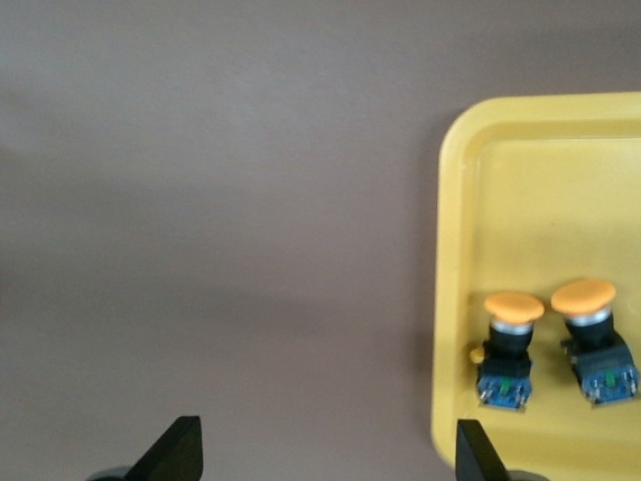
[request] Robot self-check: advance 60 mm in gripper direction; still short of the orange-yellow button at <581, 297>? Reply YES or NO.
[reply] YES
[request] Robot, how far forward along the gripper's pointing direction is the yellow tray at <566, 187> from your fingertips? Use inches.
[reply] 5 in
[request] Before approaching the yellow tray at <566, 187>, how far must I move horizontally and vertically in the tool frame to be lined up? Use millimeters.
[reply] 148 mm right, 100 mm up
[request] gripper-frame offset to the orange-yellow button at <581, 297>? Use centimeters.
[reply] 16 cm right, 3 cm up, 12 cm forward
